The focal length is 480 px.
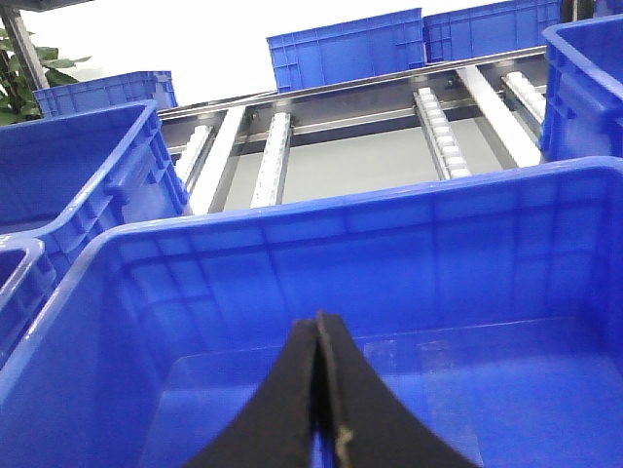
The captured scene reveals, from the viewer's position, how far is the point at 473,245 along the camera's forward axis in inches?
15.67

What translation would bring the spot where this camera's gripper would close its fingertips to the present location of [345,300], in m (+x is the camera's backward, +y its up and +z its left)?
(-0.323, -0.039, -0.031)

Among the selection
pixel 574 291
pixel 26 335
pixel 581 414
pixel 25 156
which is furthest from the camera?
pixel 25 156

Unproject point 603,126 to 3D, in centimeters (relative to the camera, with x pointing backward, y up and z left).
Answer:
(-47.8, 9.5, -29.1)

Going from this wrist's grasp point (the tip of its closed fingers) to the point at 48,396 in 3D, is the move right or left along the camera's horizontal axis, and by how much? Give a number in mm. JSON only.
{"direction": "left", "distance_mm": 171}

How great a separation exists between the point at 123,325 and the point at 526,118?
76.9 cm

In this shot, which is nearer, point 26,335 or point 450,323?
point 26,335

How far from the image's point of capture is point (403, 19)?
51.40 inches

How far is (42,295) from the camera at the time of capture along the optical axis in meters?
0.403

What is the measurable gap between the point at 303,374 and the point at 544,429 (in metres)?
0.359

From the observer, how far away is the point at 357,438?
6.7 centimetres

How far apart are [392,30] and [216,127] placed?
1.953 ft

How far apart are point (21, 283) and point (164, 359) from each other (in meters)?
0.151

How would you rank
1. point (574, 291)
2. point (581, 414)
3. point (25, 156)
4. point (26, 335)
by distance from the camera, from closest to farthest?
point (26, 335) → point (581, 414) → point (574, 291) → point (25, 156)

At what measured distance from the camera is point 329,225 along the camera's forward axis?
1.280 feet

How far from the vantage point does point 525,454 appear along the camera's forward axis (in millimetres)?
356

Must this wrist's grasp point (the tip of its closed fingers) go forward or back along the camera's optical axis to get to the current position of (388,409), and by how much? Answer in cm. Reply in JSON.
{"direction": "back", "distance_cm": 4.2}

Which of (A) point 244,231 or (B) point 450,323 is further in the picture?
(B) point 450,323

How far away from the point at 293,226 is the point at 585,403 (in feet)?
0.876

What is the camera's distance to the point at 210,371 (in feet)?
1.542

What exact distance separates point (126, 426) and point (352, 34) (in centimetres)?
119.2

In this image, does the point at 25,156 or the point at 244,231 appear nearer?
the point at 244,231

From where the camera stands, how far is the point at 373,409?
0.075 m

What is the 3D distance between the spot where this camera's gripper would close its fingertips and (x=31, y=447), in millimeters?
266

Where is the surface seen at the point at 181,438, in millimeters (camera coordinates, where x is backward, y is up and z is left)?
(-419, -186, 110)

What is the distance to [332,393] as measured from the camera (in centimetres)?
8.1

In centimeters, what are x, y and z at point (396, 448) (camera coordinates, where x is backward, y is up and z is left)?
(-6.4, -3.0, -1.2)
